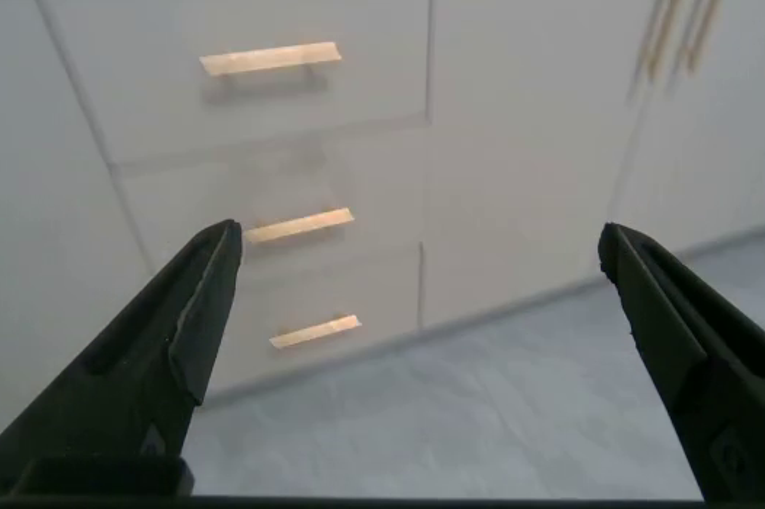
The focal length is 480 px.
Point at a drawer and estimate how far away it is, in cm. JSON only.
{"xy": [137, 31], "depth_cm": 46.8}
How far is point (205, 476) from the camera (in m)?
0.795
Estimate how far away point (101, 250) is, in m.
0.586
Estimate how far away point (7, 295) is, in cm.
57.6
